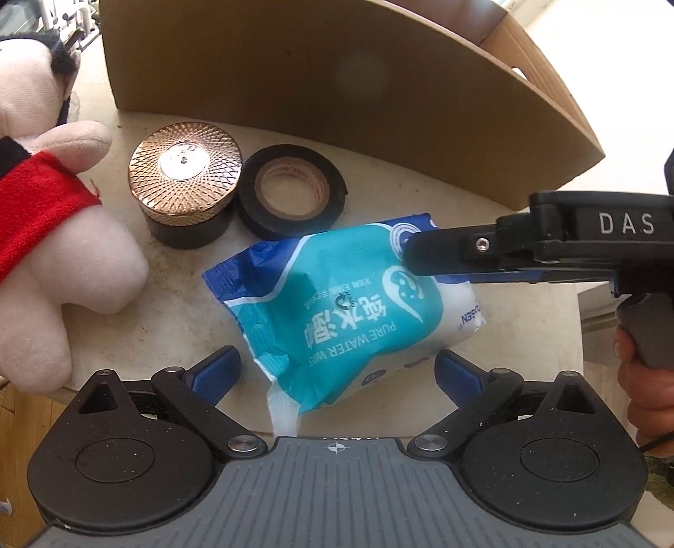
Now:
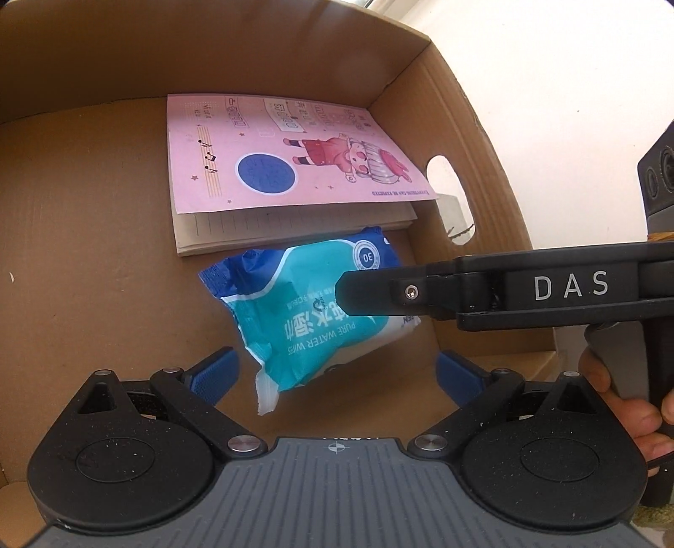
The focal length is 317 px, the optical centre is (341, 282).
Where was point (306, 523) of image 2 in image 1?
on the gripper
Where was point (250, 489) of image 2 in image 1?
on the gripper
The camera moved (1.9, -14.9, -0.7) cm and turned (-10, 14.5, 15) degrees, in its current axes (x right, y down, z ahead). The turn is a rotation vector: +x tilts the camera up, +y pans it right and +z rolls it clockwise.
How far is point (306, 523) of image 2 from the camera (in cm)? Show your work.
Match in image 1: it moves with the camera, so can't triangulate
Estimated depth ≈ 4.1 cm
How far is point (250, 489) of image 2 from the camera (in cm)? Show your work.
Match in image 1: it moves with the camera, so can't triangulate
Estimated depth ≈ 4.7 cm
